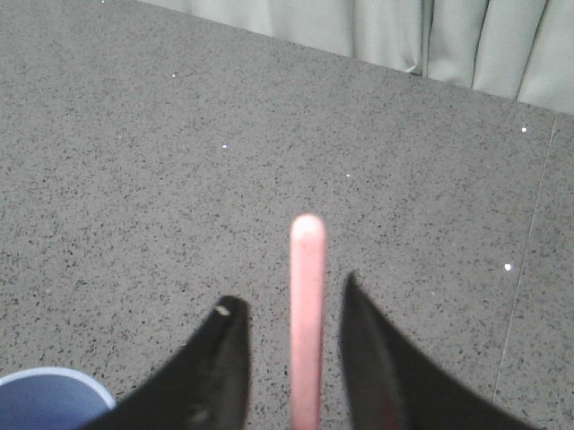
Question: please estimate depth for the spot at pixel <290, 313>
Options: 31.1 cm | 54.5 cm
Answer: 31.1 cm

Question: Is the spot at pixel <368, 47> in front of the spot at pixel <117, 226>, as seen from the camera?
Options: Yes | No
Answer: No

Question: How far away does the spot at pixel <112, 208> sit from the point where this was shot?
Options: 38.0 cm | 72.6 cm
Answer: 38.0 cm

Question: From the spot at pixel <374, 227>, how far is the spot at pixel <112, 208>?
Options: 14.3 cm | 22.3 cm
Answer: 22.3 cm

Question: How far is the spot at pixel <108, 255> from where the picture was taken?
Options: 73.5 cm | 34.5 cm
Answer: 34.5 cm

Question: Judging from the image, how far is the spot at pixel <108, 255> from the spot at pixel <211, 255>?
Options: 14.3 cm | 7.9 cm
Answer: 7.9 cm

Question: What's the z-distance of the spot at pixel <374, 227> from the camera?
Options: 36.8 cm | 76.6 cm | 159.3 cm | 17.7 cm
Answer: 36.8 cm

